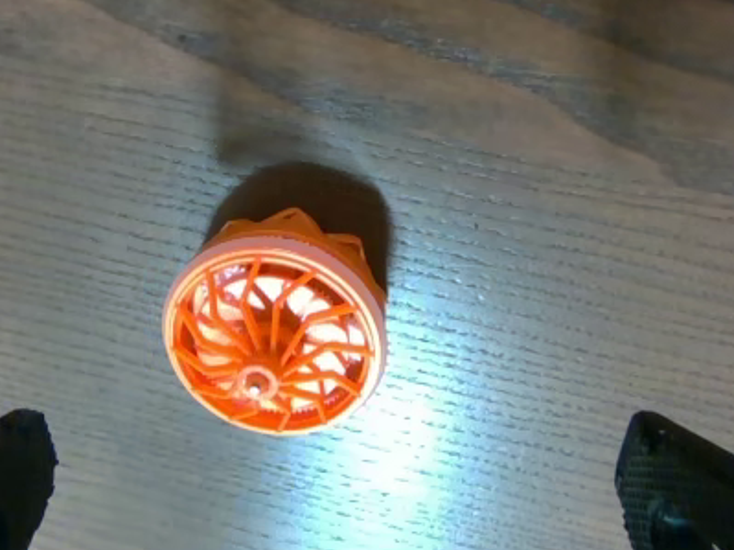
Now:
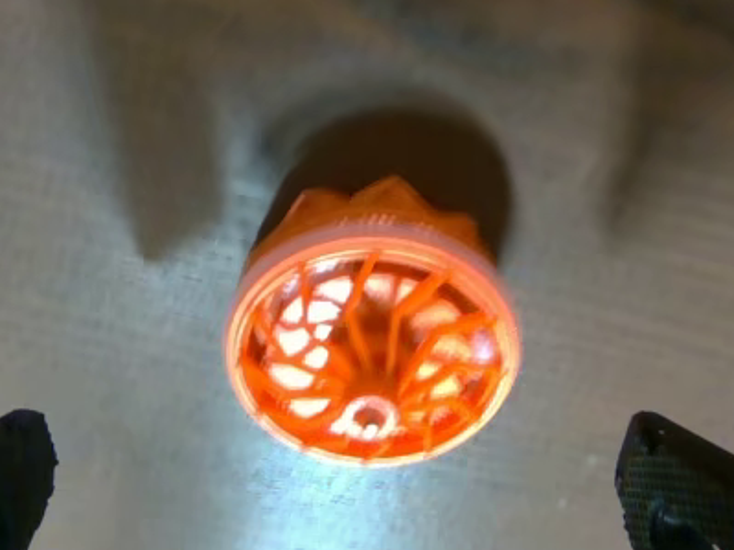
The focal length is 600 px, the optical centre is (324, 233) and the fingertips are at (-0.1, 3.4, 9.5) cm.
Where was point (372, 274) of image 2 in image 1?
[262, 274]
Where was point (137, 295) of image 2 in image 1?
[114, 307]
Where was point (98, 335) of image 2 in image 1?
[87, 339]
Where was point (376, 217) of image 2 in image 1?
[270, 234]
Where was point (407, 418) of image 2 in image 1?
[293, 386]
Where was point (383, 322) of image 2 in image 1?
[269, 311]
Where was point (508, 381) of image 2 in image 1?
[377, 360]
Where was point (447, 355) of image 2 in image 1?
[323, 337]
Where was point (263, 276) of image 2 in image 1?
[186, 278]
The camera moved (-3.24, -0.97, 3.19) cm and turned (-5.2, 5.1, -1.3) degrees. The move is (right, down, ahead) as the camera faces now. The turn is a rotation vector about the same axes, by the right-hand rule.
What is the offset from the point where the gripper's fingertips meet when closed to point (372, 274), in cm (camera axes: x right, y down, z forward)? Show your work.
Same point in image 1: (262, 274)
Lens distortion: small
With the camera's turn undone = (262, 274) rotated by (5.2, -5.1, 1.3) degrees = (207, 218)
Shift in x = 207 - 372 = -165 px
Pixels from centre = 207 - 324 = -117 px
Depth = (focal length × move right - pixels from centre × move ahead) / shift = (600 × (-3.24) - (-117) × 3.19) / (-165) = (-1944 - (-373.23)) / (-165) = -1570.77 / (-165) = 9.5 cm
Right of the camera = (x - centre x) × depth / focal length = (372 - 324) × 9.5 / 600 = 0.8 cm
Down from the camera = (y - centre y) × depth / focal length = (274 - 233) × 9.5 / 600 = 0.6 cm
Offset = (right, down, depth) - fingertips = (0.8, 0.6, 9.5) - (-0.1, 3.4, 9.5) = (0.9, -2.8, 0.0) cm
Is that point where the fingertips would close? no
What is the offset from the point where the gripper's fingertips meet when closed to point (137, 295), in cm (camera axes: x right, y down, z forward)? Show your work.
Same point in image 1: (114, 307)
Lens distortion: small
With the camera's turn undone = (114, 307) rotated by (5.2, -5.1, 1.3) degrees = (53, 248)
Shift in x = 53 - 137 = -84 px
Pixels from centre = 53 - 324 = -271 px
Depth = (focal length × move right - pixels from centre × move ahead) / shift = (600 × (-3.24) - (-271) × 3.19) / (-84) = (-1944 - (-864.49)) / (-84) = -1079.51 / (-84) = 12.9 cm
Right of the camera = (x - centre x) × depth / focal length = (137 - 324) × 12.9 / 600 = -4.0 cm
Down from the camera = (y - centre y) × depth / focal length = (295 - 233) × 12.9 / 600 = 1.3 cm
Offset = (right, down, depth) - fingertips = (-4.0, 1.3, 12.9) - (-0.1, 3.4, 9.5) = (-3.9, -2.1, 3.4) cm
Is that point where the fingertips would close? no
